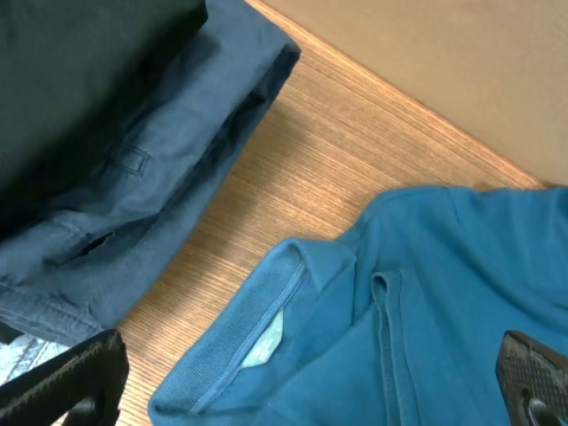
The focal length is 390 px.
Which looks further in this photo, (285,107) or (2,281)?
(285,107)

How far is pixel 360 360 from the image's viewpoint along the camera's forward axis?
11.76 inches

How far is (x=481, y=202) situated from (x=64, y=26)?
0.361 meters

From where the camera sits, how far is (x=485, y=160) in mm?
396

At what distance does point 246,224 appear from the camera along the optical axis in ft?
1.053

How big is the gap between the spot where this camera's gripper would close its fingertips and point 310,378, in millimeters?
214

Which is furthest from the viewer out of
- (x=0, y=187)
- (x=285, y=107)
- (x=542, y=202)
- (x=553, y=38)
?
(x=542, y=202)

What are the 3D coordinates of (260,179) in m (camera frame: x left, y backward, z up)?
(0.019, -0.335, 0.029)

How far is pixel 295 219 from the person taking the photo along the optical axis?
0.331 m

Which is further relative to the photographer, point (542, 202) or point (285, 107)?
point (542, 202)

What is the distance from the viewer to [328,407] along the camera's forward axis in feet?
0.936

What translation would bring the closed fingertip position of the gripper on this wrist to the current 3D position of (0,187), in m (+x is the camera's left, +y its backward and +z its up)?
(0.130, -0.081, 0.045)

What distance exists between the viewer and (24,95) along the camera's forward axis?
183 mm

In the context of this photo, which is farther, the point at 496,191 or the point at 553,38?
the point at 496,191

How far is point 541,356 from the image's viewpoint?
7.4cm

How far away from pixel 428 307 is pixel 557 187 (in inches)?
8.38

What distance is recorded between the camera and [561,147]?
0.350 meters

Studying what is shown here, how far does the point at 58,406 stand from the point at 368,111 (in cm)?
35.8

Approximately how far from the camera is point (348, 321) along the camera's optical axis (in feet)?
0.996

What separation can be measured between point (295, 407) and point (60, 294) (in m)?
0.176

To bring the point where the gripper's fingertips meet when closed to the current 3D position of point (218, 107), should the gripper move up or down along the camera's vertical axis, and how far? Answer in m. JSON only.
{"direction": "up", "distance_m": 0.095}

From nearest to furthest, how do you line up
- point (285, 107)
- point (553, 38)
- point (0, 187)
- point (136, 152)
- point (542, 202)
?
point (0, 187), point (136, 152), point (553, 38), point (285, 107), point (542, 202)

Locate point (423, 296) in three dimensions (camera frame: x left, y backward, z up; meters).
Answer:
(-0.123, -0.329, -0.074)

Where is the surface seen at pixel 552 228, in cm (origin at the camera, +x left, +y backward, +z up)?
(-28.3, -38.2, -1.7)

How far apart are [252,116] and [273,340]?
0.540ft

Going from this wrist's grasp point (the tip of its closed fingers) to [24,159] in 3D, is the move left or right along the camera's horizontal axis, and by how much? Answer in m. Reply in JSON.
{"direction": "left", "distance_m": 0.122}

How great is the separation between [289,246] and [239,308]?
0.059 meters
